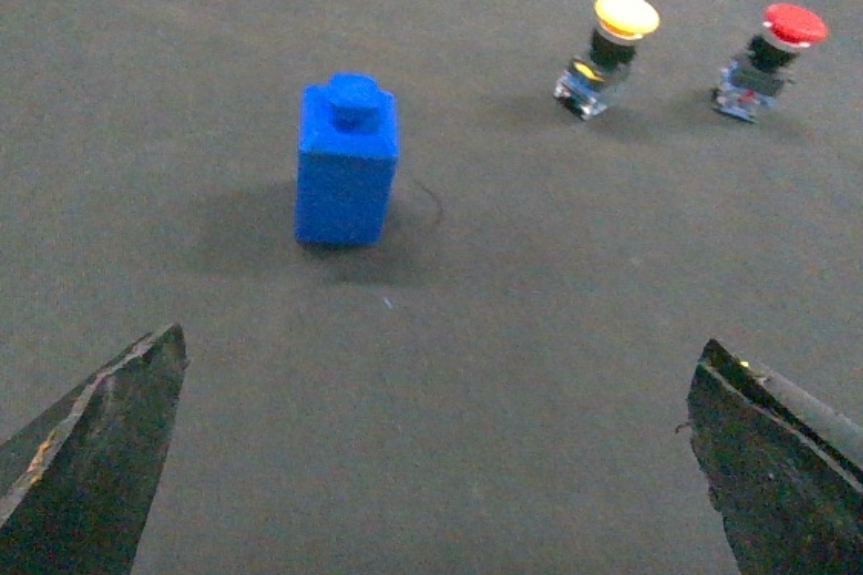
Measured left/right from the fingertips, the red-capped push button seen at [770, 59] sits 26 cm right.
Measured left/right from the fingertips, the yellow-capped push button seen at [610, 51] sits 14 cm right.
The forward distance from the fingertips along the tool axis to the red-capped push button seen at [770, 59] is 35 cm.
